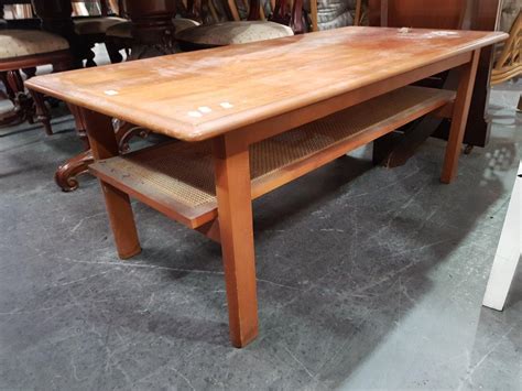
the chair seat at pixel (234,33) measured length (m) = 0.5
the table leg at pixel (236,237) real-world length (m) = 0.5
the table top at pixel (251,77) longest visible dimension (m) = 1.2
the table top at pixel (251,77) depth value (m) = 1.4
